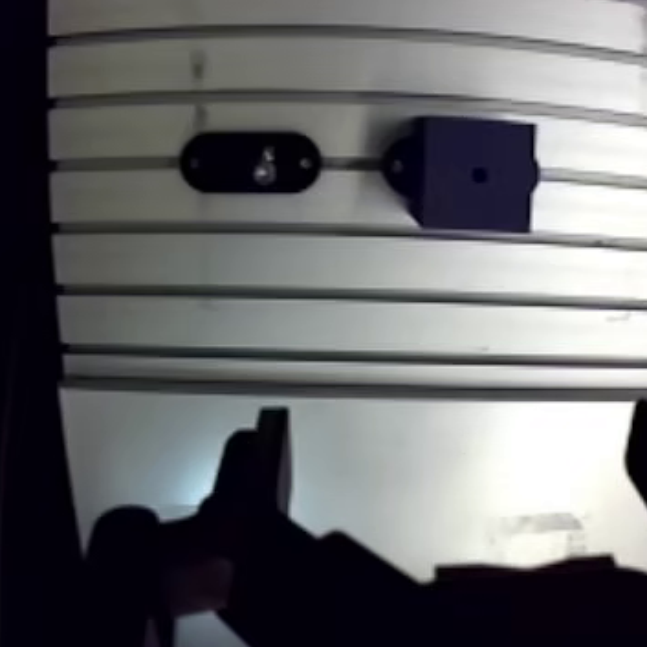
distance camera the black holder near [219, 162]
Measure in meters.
Estimated at 0.498 m.
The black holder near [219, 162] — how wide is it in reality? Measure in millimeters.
45 mm wide.
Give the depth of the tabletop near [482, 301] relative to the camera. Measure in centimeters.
Its depth is about 54.7 cm.
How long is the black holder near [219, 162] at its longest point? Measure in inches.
It measures roughly 4.2 in.
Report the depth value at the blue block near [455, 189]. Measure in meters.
Close to 0.449 m.
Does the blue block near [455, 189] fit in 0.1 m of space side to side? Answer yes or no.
Yes
